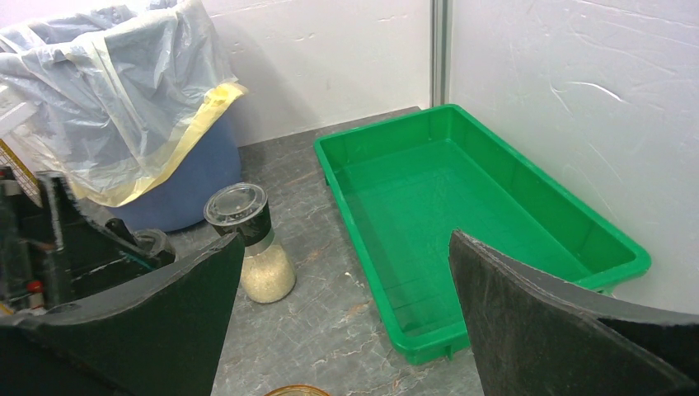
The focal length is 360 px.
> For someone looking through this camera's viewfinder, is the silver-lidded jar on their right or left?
Left
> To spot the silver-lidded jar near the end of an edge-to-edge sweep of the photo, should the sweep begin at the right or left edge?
Right
